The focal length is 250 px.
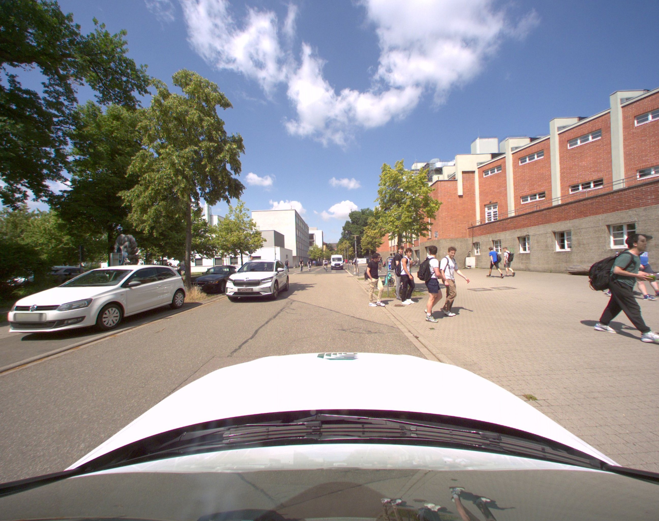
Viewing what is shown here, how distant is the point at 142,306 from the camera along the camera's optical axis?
655 cm

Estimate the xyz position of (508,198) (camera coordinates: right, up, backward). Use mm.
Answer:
(15811, 5449, -22316)

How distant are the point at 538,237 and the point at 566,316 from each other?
46.0ft

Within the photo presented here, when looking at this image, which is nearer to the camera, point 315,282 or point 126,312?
point 126,312

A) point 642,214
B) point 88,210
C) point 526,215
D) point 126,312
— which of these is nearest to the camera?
point 126,312

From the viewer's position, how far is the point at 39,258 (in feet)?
34.3

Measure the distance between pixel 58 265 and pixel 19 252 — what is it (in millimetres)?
1424

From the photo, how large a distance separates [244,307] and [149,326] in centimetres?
277

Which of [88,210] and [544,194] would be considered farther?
[544,194]

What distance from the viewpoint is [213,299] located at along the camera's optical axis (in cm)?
1012

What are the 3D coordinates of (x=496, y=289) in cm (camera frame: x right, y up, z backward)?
(647, -121, -983)

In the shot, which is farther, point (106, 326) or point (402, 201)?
point (402, 201)

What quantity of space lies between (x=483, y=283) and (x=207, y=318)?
1201 cm

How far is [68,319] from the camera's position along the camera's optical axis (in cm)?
497

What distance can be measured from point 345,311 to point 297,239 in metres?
65.5

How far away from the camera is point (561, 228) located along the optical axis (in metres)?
14.7

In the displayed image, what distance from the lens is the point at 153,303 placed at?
694cm

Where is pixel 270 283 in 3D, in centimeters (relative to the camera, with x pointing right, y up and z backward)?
(-246, -93, -951)

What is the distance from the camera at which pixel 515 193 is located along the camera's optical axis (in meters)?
21.8

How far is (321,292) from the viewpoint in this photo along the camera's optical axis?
461 inches

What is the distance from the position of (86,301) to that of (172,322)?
1802mm

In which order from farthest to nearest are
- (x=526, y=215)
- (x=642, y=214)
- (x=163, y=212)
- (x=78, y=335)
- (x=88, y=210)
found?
(x=526, y=215) → (x=88, y=210) → (x=642, y=214) → (x=163, y=212) → (x=78, y=335)

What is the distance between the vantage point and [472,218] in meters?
24.9
